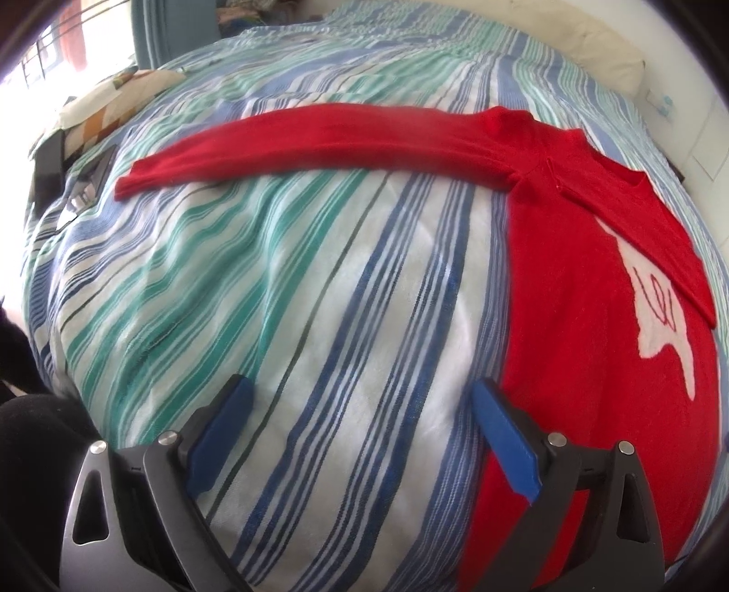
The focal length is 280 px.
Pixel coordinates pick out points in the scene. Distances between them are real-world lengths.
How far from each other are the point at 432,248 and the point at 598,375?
0.387 feet

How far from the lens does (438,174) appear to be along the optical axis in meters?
0.179

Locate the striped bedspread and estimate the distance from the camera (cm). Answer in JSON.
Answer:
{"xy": [283, 319], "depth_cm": 11.6}

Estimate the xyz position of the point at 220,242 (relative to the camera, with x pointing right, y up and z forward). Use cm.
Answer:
(-7.7, 3.3, 13.7)

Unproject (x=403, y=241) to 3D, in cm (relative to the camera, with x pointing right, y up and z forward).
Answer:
(2.2, 3.2, 14.4)

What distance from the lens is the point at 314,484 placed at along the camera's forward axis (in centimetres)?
8.3

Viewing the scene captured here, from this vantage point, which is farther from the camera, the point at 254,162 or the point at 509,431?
the point at 254,162

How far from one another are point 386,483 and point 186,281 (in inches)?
5.01

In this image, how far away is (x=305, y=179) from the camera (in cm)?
16.7

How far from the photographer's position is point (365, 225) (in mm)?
148

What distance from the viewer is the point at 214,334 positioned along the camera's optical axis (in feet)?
0.355

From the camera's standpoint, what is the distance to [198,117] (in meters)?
0.230

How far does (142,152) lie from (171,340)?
25.0 cm

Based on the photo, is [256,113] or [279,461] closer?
[279,461]

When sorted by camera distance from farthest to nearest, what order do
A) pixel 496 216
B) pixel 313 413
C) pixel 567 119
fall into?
pixel 567 119, pixel 496 216, pixel 313 413

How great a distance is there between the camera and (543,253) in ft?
0.488

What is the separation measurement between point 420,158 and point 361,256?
0.097m

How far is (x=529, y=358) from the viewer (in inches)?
4.50
